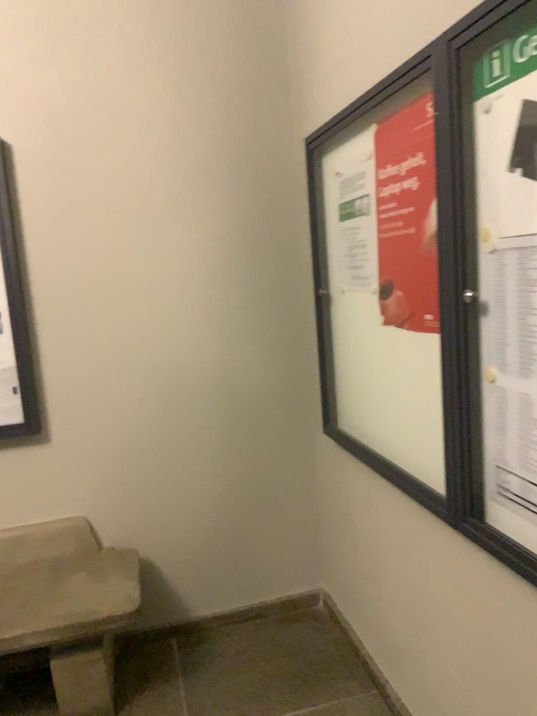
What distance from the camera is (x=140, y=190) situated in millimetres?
2375

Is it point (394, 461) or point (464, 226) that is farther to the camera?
point (394, 461)

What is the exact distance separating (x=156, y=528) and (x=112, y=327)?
87 cm

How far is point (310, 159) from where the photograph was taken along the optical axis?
7.34ft

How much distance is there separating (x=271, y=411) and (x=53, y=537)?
102 cm

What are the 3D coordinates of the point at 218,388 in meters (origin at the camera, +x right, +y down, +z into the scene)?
(-0.21, 0.16, 2.54)

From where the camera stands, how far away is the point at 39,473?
241cm

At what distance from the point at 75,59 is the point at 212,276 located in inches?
38.0

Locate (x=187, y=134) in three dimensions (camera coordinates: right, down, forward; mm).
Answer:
(-319, -863, 2395)

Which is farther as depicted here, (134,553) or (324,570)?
(324,570)

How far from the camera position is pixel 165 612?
257 centimetres

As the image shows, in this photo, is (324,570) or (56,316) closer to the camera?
(56,316)

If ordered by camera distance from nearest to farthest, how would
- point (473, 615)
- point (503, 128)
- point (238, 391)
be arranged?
point (503, 128) → point (473, 615) → point (238, 391)

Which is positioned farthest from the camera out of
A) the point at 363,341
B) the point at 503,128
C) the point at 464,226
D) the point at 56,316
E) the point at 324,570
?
the point at 324,570

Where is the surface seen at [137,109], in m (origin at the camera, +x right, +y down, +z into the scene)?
(-0.51, -0.94, 2.34)

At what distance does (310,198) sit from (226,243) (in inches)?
16.4

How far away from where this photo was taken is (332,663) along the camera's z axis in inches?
91.0

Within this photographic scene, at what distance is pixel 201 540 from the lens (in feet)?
8.52

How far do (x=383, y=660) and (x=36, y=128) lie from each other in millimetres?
2334

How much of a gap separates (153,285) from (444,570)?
1.51 meters

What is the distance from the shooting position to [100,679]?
81.5 inches

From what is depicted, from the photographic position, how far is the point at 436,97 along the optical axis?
1323 millimetres

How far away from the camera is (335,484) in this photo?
8.16 feet
